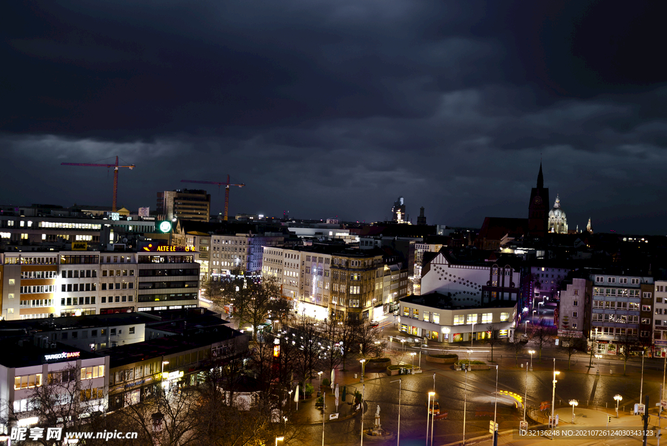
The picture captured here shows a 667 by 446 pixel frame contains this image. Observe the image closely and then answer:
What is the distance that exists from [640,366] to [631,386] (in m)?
14.5

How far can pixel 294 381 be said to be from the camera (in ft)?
209

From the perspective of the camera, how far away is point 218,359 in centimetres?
5856

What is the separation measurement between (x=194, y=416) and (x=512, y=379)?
1794 inches

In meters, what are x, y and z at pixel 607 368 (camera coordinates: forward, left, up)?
(77.75, -40.51, -21.48)

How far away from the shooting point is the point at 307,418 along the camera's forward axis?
5141 cm

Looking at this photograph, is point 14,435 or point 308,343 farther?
point 308,343

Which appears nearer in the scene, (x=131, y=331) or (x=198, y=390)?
(x=198, y=390)

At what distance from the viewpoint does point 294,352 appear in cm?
6906

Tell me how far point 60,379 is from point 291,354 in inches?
1216

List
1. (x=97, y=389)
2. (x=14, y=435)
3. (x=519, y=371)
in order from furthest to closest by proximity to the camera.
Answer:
(x=519, y=371) → (x=97, y=389) → (x=14, y=435)

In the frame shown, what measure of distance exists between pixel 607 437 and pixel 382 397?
2257 cm

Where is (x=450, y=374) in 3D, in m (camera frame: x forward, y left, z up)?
(70.81, -15.75, -20.36)

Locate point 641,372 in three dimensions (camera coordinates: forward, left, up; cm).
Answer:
(7569, -4432, -2157)

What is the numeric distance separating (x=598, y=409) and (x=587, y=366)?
22.1 meters

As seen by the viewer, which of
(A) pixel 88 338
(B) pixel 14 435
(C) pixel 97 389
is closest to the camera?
(B) pixel 14 435

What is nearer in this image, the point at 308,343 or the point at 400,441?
the point at 400,441

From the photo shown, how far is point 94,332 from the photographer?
6116 cm

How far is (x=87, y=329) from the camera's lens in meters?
60.6

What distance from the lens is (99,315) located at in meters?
69.2

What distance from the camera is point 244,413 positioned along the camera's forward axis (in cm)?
4722

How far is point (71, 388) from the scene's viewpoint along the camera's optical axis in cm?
4394

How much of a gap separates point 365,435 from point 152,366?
21853 millimetres
